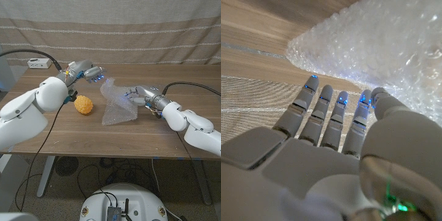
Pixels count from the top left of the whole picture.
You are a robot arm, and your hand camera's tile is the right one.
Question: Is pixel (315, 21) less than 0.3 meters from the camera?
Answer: yes

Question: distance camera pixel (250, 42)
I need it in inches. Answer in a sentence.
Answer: The estimated depth of pixel (250, 42) from the camera is 10.0 inches.

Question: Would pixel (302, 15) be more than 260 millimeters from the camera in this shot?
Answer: no

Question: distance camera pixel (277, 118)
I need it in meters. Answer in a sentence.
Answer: The camera sees pixel (277, 118) at a depth of 0.578 meters.

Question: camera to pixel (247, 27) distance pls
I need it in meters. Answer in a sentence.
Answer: From where the picture was taken, pixel (247, 27) is about 0.208 meters away.

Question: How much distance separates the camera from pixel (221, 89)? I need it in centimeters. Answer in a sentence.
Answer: Looking through the camera, pixel (221, 89) is about 49.0 centimeters away.

